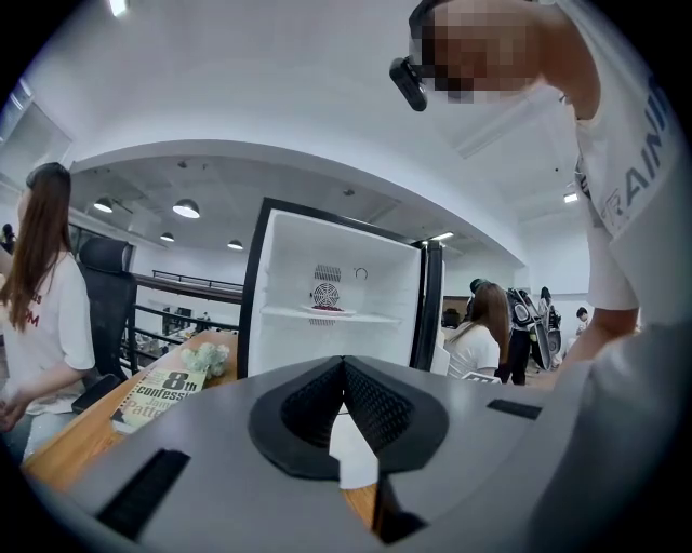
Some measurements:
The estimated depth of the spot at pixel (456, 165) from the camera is 1877 mm.
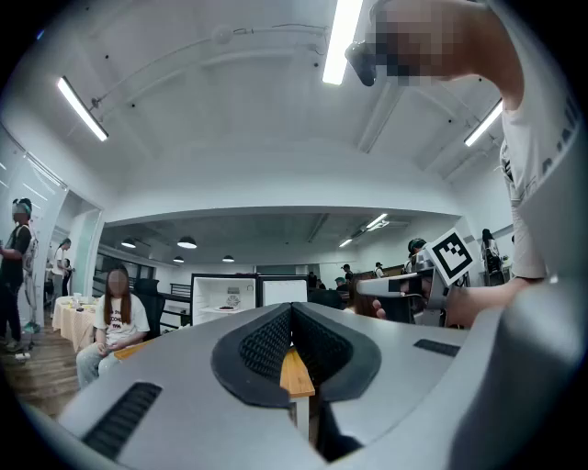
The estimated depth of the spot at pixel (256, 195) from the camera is 1858 mm.
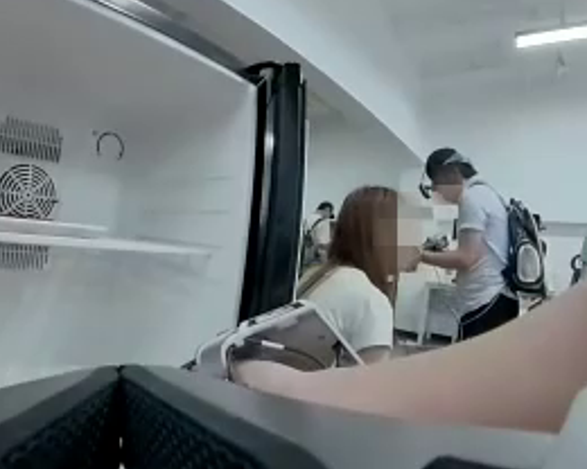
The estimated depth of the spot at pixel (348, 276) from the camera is 876 mm.
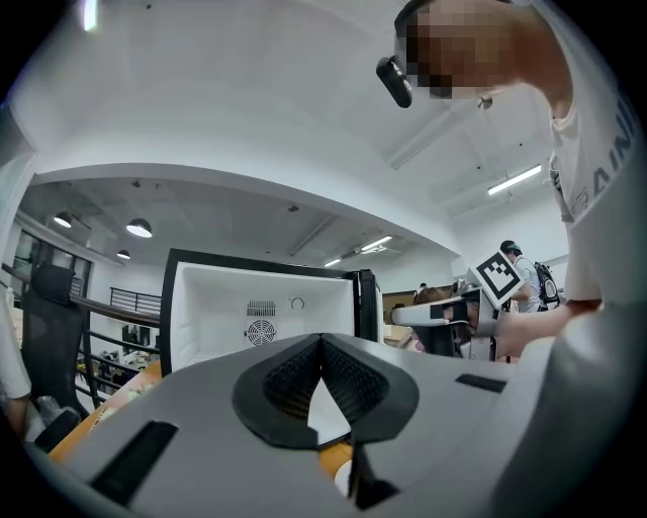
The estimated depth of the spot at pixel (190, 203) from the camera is 2342 mm.
